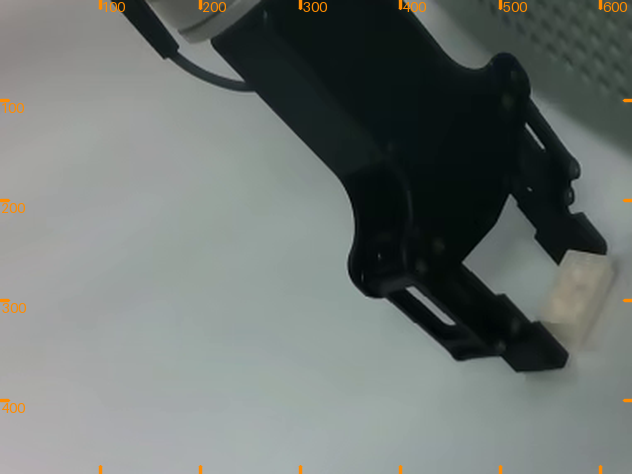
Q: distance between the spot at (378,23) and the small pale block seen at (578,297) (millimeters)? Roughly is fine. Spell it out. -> One hundred twenty-seven millimetres.
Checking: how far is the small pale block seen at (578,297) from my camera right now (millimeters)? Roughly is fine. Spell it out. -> Three hundred thirty-three millimetres.
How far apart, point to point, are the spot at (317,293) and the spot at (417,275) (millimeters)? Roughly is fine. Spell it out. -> One hundred twenty-six millimetres.
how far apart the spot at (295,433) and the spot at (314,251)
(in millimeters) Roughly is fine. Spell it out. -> Eighty-seven millimetres.
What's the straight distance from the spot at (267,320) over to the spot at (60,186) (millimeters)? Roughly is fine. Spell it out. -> One hundred sixty-five millimetres.
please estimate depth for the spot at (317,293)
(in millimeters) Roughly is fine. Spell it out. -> Three hundred ninety-two millimetres.
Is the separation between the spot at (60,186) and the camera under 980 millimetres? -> Yes.
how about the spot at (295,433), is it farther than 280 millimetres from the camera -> Yes.
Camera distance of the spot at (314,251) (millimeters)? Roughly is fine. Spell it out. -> Four hundred nine millimetres.
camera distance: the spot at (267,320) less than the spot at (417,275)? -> No.
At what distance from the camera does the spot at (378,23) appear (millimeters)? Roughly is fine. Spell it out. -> Two hundred sixty millimetres.
